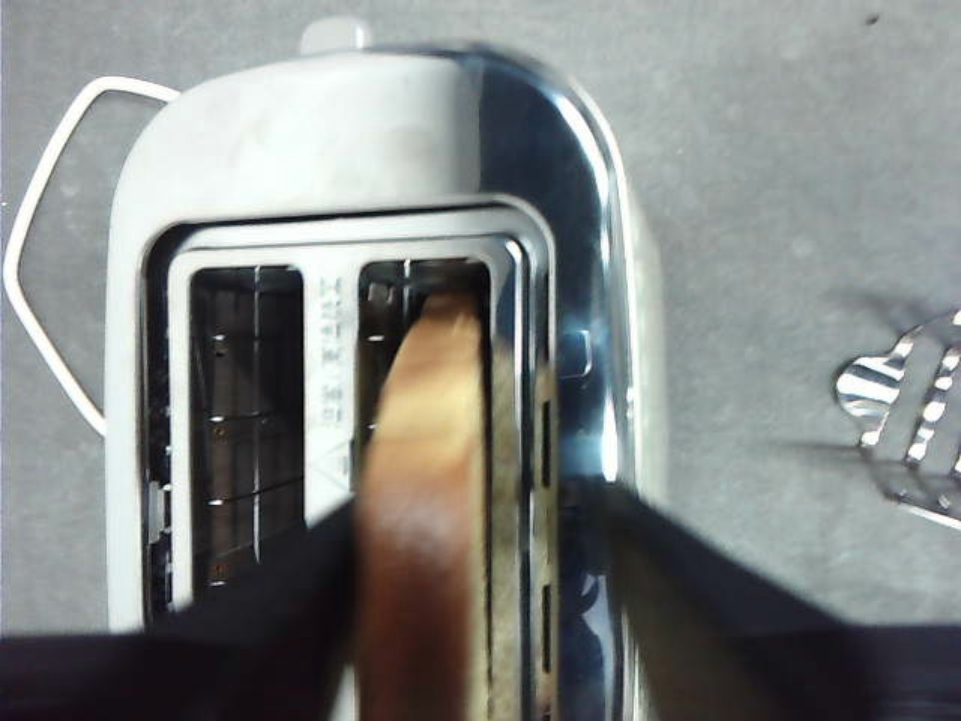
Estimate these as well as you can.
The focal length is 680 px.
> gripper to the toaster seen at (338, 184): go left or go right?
left
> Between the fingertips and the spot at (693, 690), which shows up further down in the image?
the spot at (693, 690)
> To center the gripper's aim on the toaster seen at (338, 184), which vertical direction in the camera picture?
up
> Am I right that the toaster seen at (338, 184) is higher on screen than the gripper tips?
yes
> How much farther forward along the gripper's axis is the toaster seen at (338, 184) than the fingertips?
7.8 centimetres
